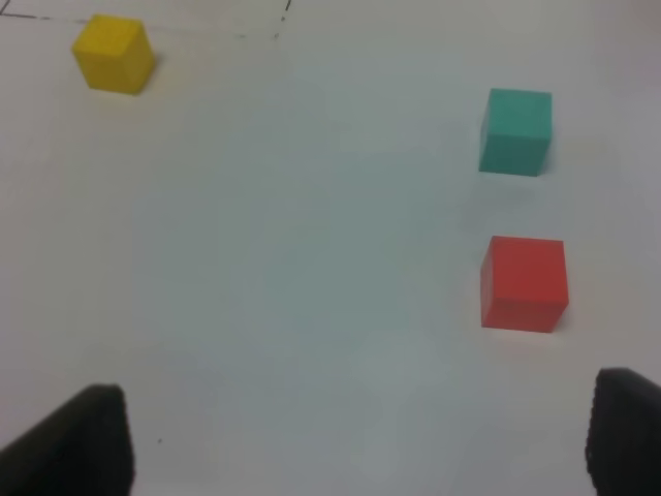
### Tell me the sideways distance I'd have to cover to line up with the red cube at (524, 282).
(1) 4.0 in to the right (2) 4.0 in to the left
1

